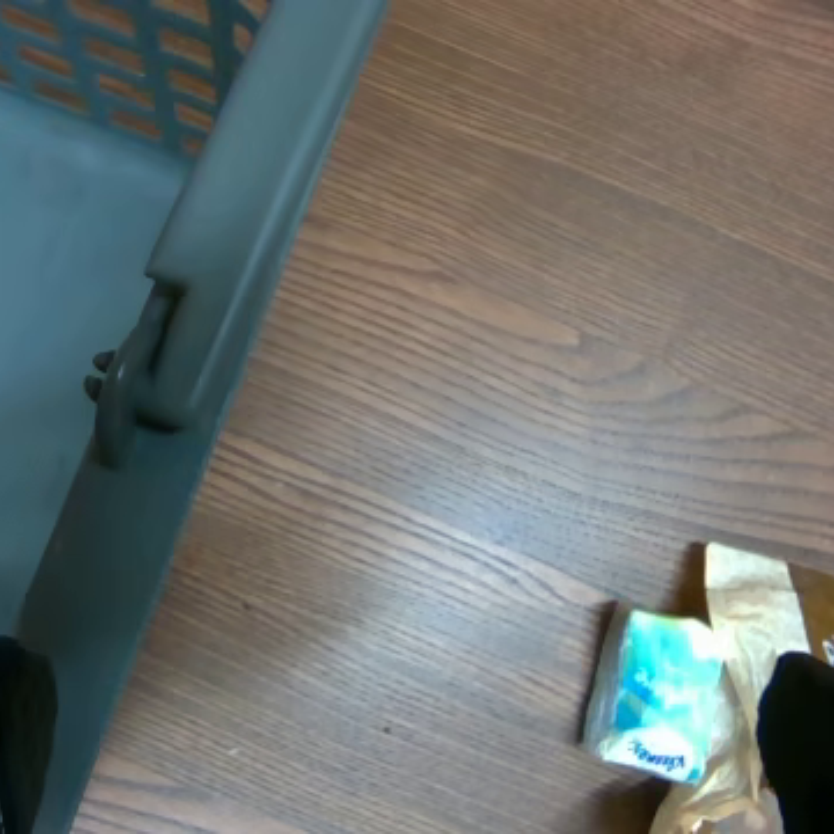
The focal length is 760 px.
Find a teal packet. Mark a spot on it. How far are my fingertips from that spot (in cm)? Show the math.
Where the fingertips would meet: at (391, 686), depth ≈ 9.5 cm
Teal packet: at (652, 710), depth ≈ 35.0 cm
Ahead = object depth − fingertip depth = 35.0 − 9.5 = 25.5 cm
Right of the fingertips ≈ 11.9 cm
Down from the fingertips ≈ 10.2 cm
Straight-line distance = √(ahead² + right² + down²) = √(25.5² + 11.9² + 10.2²) = 29.9 cm
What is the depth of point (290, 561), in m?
0.372
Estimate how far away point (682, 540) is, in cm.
39.6
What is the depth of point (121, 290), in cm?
35.2
